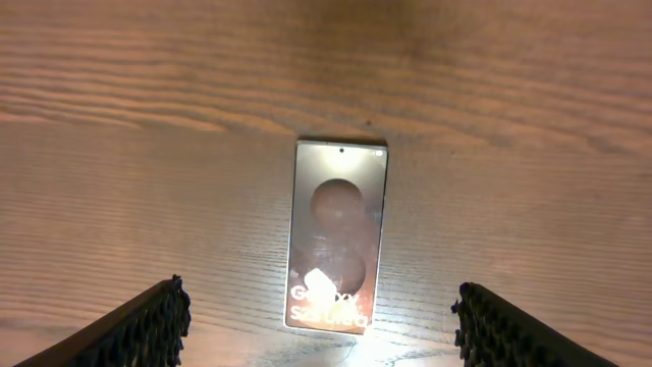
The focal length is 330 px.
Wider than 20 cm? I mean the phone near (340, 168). nope
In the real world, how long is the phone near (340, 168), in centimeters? 16.1 cm, roughly.
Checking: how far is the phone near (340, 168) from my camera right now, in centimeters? Estimated at 27.5 cm.
